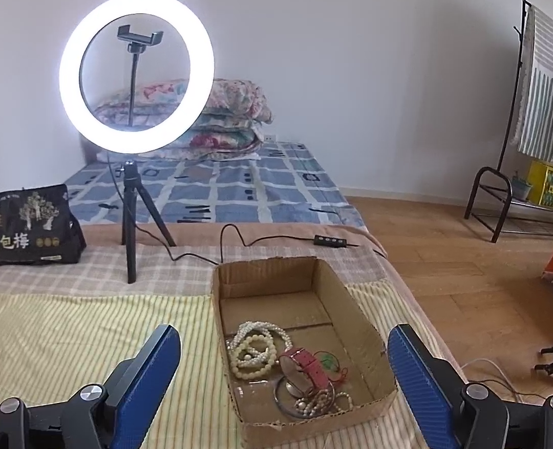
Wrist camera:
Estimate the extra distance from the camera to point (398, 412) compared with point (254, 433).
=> Approximately 0.06 m.
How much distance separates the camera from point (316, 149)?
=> Approximately 1.75 m.
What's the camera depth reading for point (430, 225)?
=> Approximately 1.61 m.
